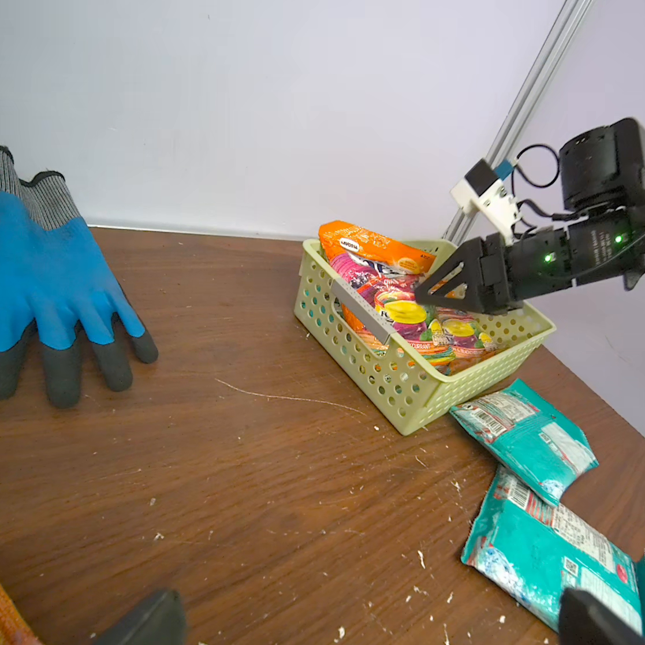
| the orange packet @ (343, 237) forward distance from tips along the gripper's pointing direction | 39 cm. |
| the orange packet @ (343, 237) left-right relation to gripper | Left. |
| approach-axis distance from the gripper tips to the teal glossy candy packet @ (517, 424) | 29 cm. |
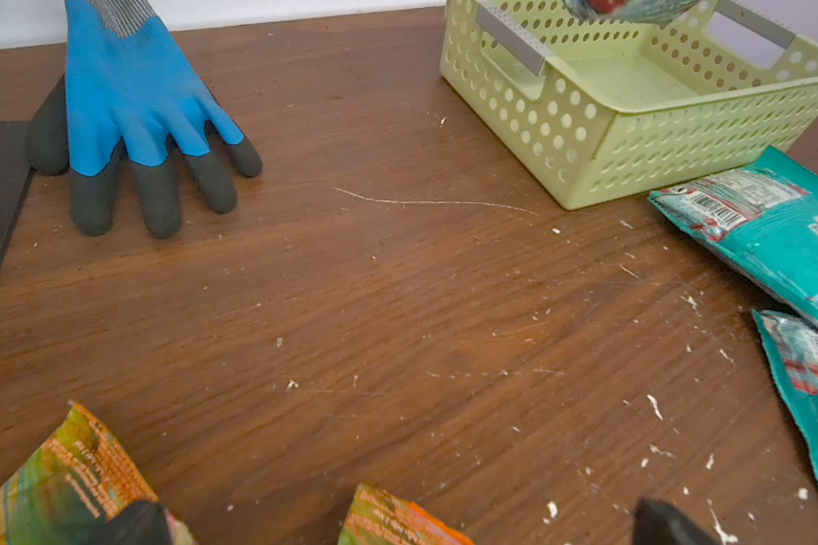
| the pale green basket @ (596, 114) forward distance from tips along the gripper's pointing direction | 23 cm. |
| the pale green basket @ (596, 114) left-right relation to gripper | Right. |
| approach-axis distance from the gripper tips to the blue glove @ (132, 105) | 24 cm. |
